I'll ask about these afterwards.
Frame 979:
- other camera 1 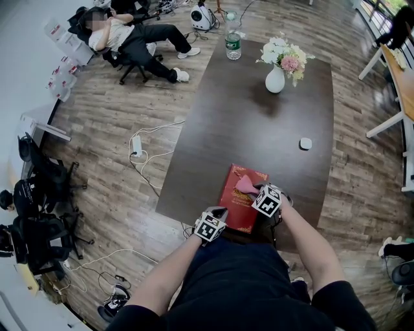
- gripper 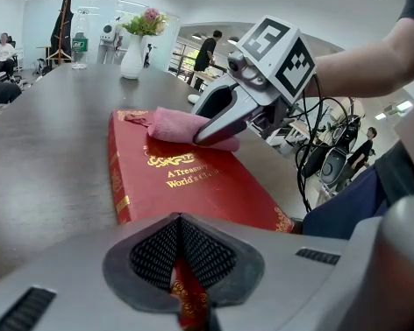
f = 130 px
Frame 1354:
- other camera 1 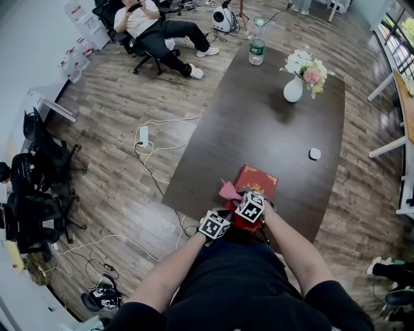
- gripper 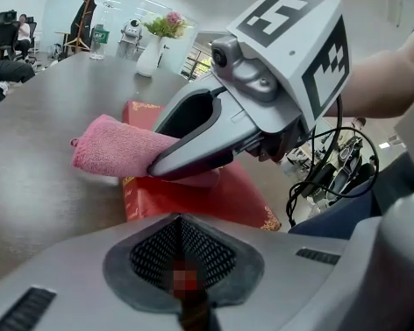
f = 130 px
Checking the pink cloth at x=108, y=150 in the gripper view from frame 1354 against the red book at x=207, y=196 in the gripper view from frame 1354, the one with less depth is the pink cloth.
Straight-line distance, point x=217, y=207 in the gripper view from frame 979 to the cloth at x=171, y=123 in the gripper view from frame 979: 11.5 cm.
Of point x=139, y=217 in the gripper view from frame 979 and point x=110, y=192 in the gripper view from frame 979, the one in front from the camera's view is point x=139, y=217 in the gripper view from frame 979.
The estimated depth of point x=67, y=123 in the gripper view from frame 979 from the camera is 16.2 cm.
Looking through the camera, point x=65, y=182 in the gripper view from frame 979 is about 10.9 cm away.
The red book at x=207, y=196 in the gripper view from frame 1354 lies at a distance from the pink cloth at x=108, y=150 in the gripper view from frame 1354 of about 11.1 cm.
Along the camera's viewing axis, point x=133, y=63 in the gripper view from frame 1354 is 63.3 cm out.
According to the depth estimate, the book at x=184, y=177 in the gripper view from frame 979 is 15.0 cm from the camera.
